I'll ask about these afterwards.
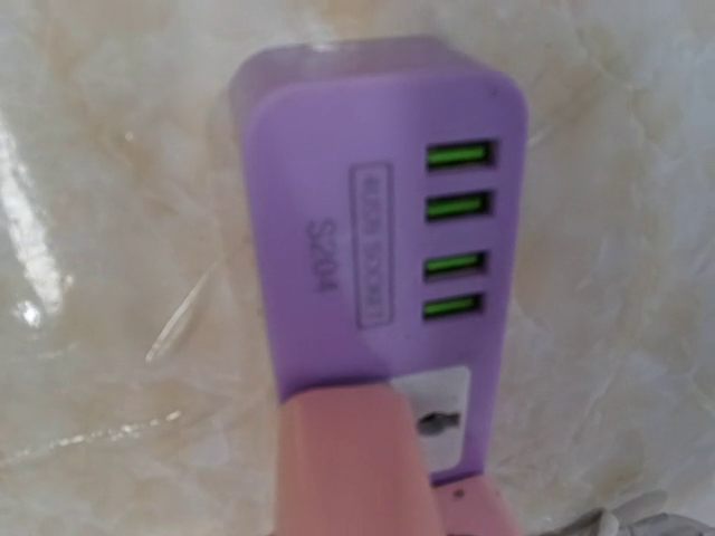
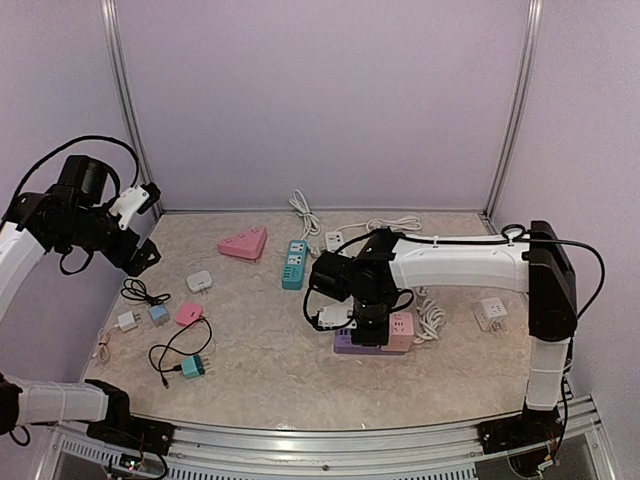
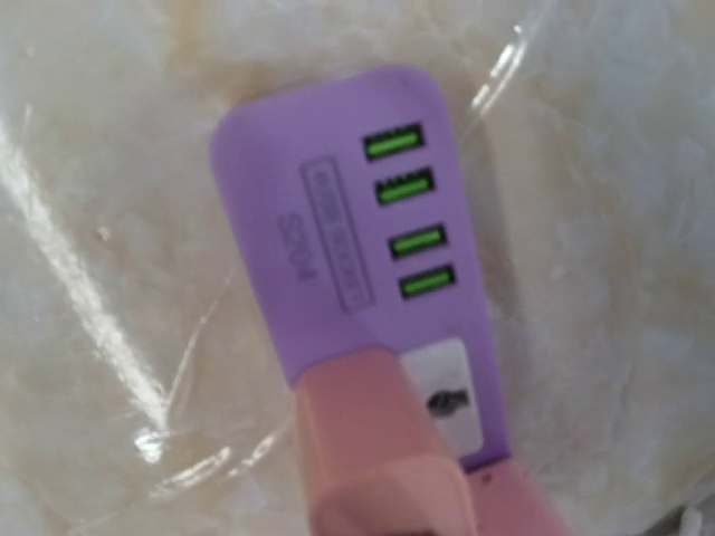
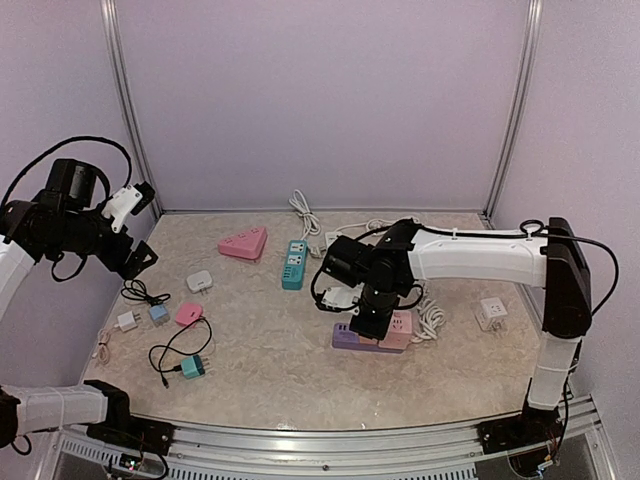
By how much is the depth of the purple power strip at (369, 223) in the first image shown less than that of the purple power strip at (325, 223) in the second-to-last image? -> 23 mm
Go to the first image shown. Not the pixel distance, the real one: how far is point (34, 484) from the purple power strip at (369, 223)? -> 129 mm
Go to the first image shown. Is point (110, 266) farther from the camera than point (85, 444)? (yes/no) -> no
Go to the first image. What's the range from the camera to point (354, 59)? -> 93 mm
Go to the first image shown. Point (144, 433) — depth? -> 146 mm
